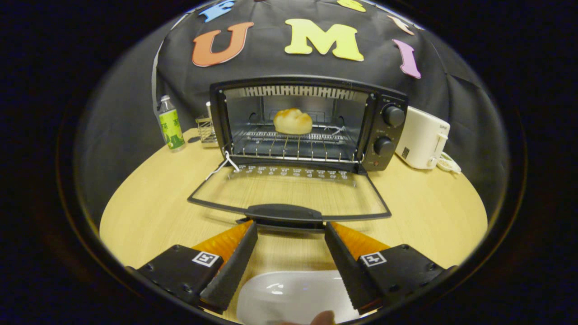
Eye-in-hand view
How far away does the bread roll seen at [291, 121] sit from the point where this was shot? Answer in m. 0.239 m
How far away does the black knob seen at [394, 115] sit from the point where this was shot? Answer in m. 0.176 m
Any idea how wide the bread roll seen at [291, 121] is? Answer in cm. 6.9 cm
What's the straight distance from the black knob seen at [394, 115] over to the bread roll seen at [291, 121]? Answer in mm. 172 mm
